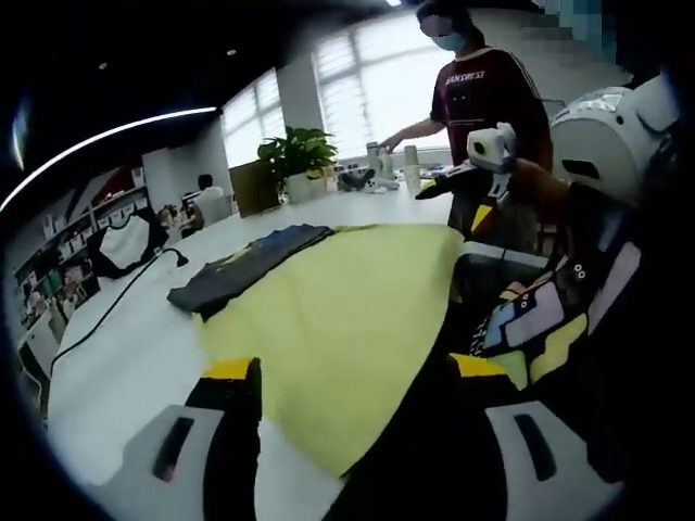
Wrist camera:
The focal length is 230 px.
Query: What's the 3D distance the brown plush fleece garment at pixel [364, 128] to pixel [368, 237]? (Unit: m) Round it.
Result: I can't answer that: there isn't a brown plush fleece garment in the photo.
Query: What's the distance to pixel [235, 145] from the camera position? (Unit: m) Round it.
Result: ~3.4 m
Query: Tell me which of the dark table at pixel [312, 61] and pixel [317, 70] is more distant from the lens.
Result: This image doesn't seem to have a dark table in it.
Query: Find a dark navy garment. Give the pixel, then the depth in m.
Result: [244, 266], 0.4 m
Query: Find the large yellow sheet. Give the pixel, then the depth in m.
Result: [348, 304], 0.2 m
